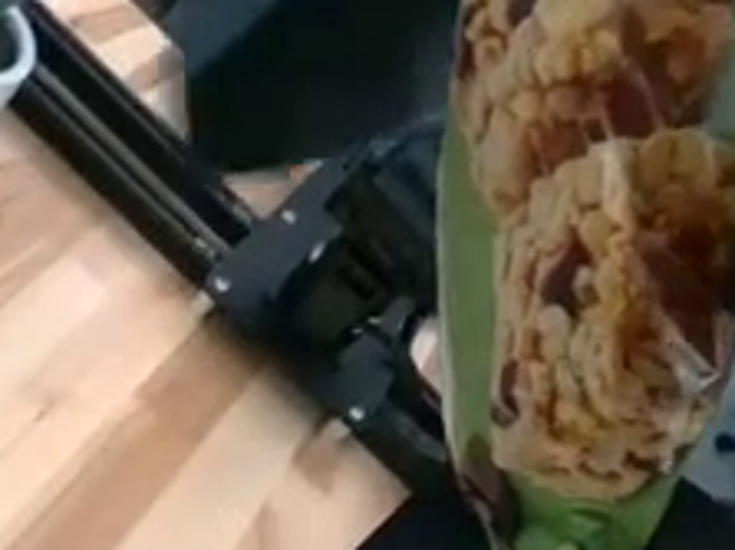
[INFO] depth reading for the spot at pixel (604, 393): 75mm
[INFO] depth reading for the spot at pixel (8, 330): 522mm
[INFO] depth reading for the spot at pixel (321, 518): 583mm
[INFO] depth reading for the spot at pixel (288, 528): 560mm
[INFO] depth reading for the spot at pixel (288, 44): 93mm
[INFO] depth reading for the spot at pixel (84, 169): 632mm
